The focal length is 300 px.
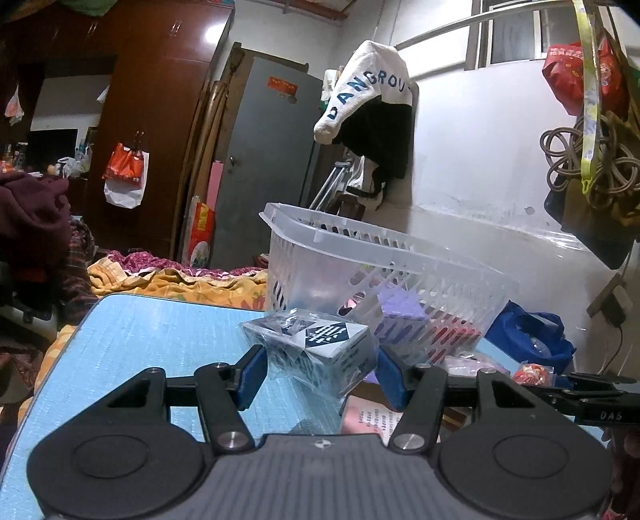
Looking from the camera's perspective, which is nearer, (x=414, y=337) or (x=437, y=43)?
(x=414, y=337)

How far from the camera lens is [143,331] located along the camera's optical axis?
9.73 inches

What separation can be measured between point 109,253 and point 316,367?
127.1 cm

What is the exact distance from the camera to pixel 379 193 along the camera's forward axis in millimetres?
1401

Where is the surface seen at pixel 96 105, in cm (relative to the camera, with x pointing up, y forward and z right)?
(164.2, 176.5, -204.6)

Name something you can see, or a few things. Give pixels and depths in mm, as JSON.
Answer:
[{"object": "basket", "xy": [320, 275], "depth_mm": 223}, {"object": "worktop", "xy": [132, 340], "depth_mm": 228}]

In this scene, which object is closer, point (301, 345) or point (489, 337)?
point (301, 345)

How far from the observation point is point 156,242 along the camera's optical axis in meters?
2.066

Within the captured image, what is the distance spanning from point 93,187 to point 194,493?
99.40 inches

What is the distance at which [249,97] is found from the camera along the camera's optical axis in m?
2.192

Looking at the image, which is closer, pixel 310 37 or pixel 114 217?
pixel 114 217

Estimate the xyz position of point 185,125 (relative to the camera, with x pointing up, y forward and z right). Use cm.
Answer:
(118.5, 183.9, -100.9)

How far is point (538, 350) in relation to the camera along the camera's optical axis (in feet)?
1.969

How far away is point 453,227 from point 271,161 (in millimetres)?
1947

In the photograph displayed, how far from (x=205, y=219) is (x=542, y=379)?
251.8 centimetres

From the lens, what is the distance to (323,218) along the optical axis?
1.260 feet

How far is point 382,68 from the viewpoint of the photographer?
111.9cm

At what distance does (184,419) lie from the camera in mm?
170
